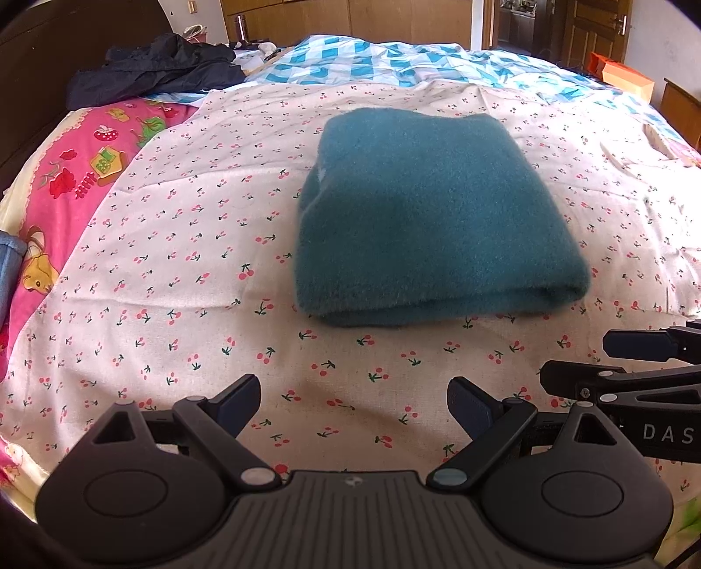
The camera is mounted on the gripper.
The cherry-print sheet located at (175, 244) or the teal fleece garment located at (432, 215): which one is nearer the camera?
The teal fleece garment.
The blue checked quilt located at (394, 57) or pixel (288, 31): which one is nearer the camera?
The blue checked quilt located at (394, 57).
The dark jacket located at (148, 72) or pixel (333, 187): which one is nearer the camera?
Pixel (333, 187).
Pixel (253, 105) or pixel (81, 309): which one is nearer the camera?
Pixel (81, 309).
